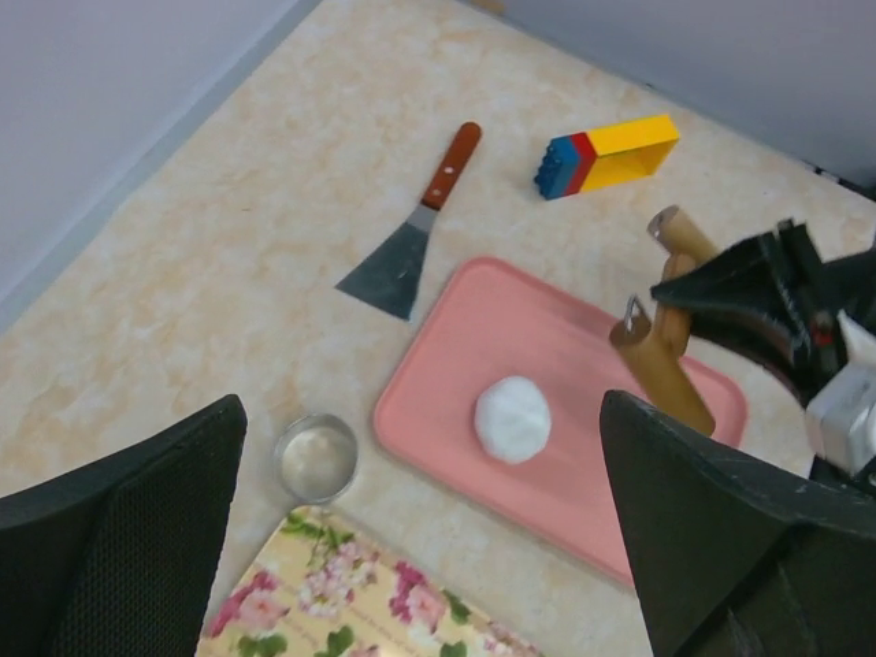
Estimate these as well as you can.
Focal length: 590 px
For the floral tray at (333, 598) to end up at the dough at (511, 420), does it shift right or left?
right

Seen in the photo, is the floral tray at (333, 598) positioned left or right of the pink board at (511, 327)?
left

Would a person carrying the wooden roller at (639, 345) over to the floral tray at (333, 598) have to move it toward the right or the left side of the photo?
left

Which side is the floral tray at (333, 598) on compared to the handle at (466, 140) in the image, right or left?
left

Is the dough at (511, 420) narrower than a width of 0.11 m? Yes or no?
yes

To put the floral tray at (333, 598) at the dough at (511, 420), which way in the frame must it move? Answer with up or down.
up

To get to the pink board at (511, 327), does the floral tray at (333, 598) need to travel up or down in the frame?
up

